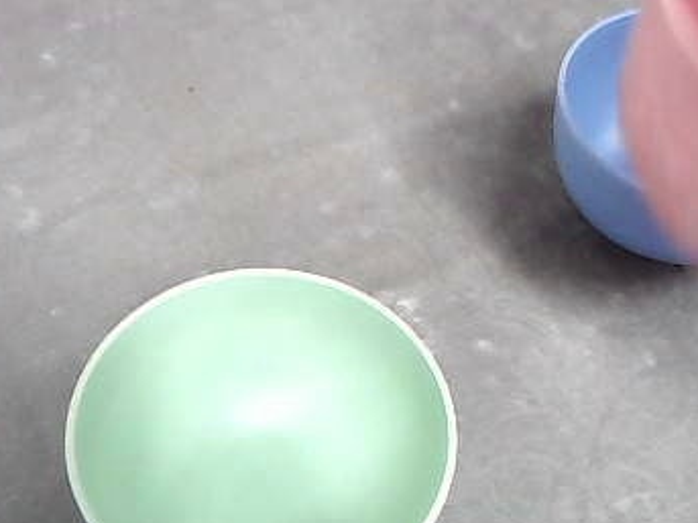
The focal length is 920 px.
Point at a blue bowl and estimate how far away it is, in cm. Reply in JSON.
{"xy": [595, 165], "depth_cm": 44.5}
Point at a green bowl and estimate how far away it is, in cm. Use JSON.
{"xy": [261, 434], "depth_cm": 43.1}
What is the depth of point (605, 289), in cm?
49.2
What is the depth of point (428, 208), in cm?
51.9
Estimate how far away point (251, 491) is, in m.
0.427
